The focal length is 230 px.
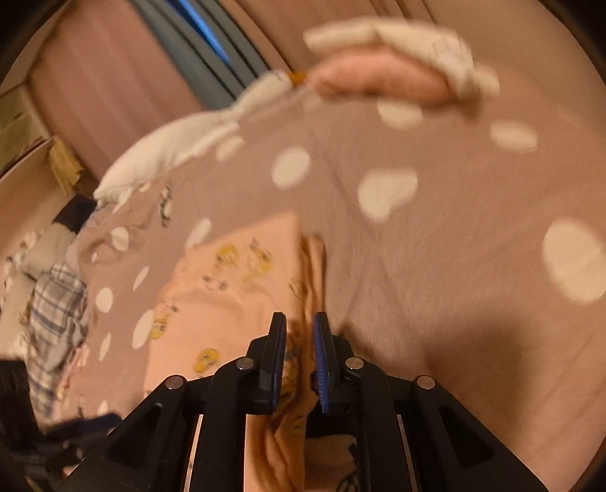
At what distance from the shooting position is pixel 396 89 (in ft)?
0.826

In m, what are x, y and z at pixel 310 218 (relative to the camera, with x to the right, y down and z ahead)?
(0.009, -0.045, 0.250)

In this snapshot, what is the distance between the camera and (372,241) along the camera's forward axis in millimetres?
179

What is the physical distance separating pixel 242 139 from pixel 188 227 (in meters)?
0.209

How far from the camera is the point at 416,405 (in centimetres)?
6.0

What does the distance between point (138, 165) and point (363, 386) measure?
2.547 ft

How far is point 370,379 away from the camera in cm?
7.0

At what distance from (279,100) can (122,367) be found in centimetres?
87.2

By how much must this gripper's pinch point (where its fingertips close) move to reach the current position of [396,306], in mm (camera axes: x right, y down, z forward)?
(59, -7, 10)

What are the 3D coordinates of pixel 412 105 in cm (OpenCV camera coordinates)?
(17.0, -23.9, 27.4)

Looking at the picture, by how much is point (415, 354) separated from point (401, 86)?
0.333 meters

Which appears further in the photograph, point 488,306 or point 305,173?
point 305,173

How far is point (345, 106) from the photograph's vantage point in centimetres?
31.6

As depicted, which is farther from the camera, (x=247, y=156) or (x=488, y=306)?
(x=247, y=156)

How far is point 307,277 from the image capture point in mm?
185

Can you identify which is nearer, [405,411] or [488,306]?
[405,411]

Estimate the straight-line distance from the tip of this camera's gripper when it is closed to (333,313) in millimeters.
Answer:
35

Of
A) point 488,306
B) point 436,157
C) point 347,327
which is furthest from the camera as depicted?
point 436,157

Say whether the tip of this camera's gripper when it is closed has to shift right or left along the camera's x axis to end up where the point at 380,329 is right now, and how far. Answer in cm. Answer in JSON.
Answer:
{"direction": "right", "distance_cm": 4.7}

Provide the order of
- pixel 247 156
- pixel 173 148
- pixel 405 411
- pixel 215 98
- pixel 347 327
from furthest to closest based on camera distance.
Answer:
pixel 215 98 > pixel 173 148 > pixel 247 156 > pixel 347 327 > pixel 405 411

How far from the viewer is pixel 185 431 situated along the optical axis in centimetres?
5.3

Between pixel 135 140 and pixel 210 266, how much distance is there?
1378 millimetres

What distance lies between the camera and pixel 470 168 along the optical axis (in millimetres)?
176

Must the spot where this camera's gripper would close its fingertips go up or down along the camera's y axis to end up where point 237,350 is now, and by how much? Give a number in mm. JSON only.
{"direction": "down", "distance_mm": 30}

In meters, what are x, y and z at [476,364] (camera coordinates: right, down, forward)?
(0.094, 0.056, 0.091)

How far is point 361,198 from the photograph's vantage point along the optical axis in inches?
8.84

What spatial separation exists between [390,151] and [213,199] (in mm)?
319
